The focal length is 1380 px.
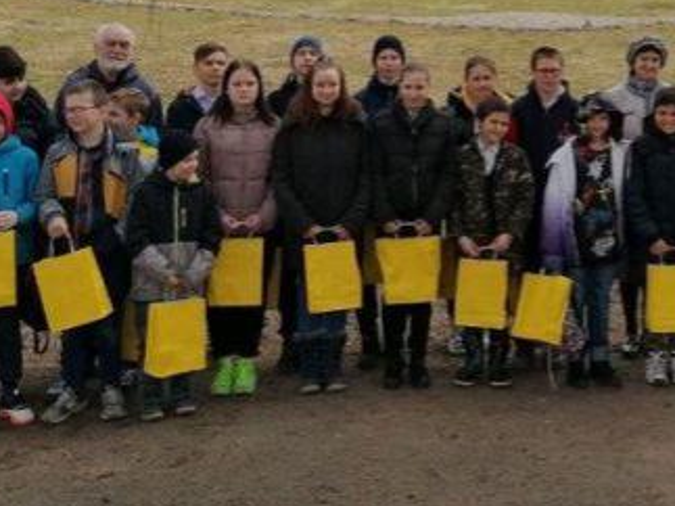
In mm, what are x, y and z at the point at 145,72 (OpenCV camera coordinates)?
(-2478, -2364, 18488)

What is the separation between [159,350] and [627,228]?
2.54 meters

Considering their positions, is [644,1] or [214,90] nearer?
[214,90]

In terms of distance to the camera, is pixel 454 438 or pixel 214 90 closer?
pixel 454 438

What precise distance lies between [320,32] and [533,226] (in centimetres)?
1579

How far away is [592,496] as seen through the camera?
5.53 m

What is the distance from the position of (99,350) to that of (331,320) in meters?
1.19

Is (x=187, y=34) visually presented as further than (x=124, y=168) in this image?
Yes

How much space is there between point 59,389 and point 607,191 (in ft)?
9.87

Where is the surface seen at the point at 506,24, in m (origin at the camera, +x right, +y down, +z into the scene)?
(2.83, -3.84, 22.91)

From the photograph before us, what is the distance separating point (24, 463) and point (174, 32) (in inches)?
668

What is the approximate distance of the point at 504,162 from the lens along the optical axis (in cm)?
730

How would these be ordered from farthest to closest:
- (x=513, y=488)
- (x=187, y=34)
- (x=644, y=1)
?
(x=644, y=1) > (x=187, y=34) > (x=513, y=488)

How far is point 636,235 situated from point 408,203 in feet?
4.10

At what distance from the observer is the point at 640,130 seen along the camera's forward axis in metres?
7.59

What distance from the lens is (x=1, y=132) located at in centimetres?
698

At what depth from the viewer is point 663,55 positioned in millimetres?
7663

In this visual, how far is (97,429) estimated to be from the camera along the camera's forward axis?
22.6 feet

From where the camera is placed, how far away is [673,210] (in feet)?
23.9

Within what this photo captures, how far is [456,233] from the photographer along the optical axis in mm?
7502

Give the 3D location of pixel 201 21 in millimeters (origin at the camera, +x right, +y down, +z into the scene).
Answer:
(-2308, -3984, 24252)

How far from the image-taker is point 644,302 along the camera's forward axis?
735cm

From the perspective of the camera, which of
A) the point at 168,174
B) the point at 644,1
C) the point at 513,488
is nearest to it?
the point at 513,488
